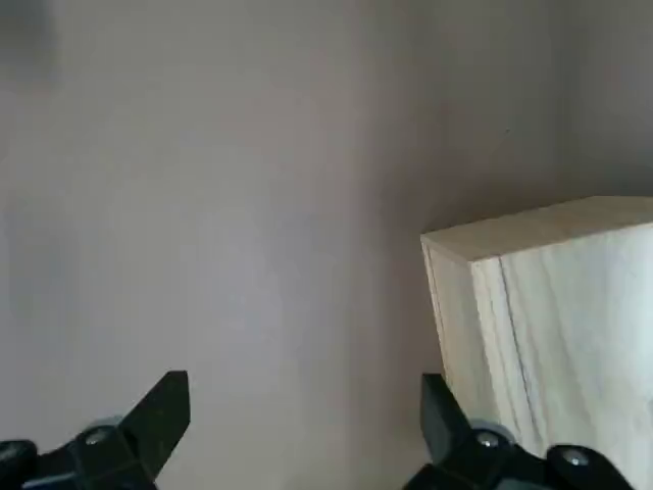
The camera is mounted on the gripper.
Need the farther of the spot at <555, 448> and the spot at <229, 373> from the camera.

The spot at <229, 373>

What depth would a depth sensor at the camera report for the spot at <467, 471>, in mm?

Approximately 78 mm

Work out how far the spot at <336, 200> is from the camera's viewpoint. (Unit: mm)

Approximately 563 mm

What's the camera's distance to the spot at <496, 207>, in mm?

Approximately 563 mm

